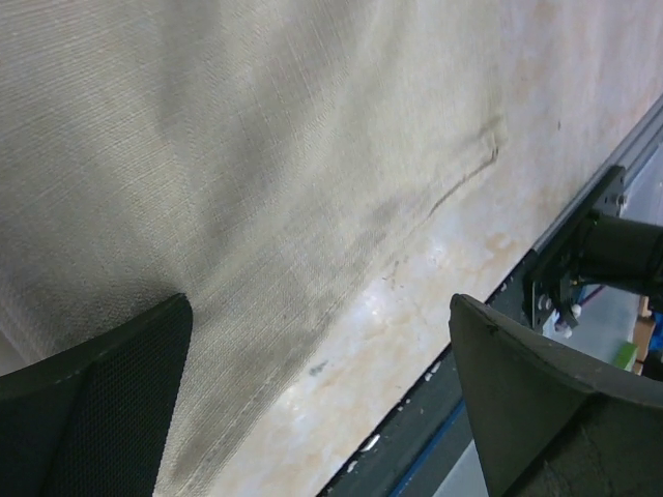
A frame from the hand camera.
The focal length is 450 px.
(1) How far does the camera sit from the point at 210,407? Round it.
Solution: Approximately 17 cm.
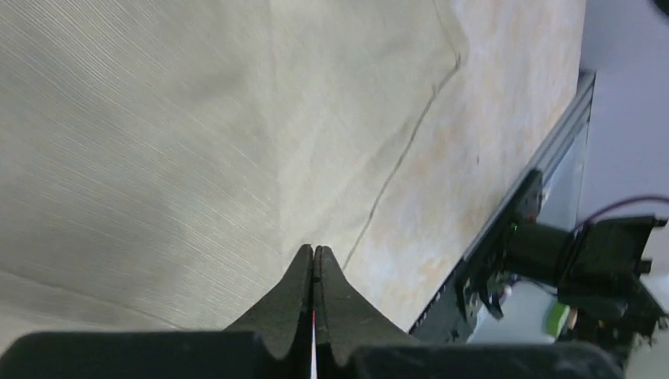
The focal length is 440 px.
(2) How far does the camera sit from the point at 487,188? Round it.
Solution: Approximately 43 cm.
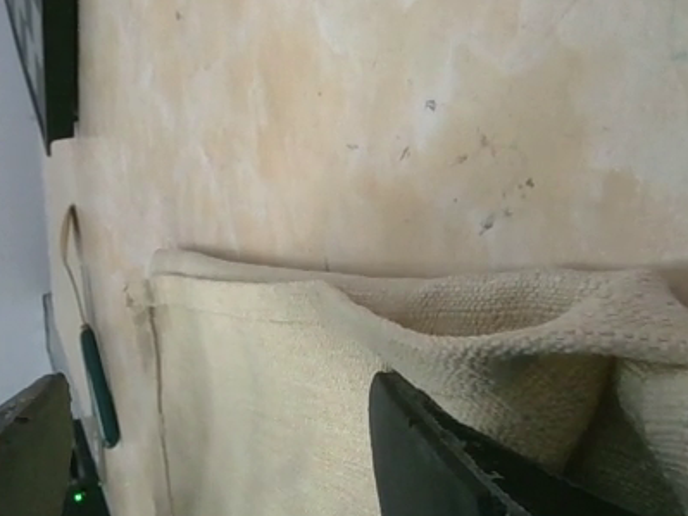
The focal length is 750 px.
(3) How far does the camera sit from the point at 228,11? Round it.
Solution: Approximately 21 cm.
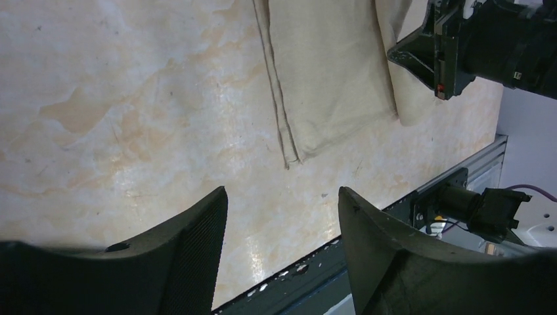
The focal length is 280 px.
(4) How far does the camera sit from the point at 424,239? Round it.
Solution: Approximately 8 cm.
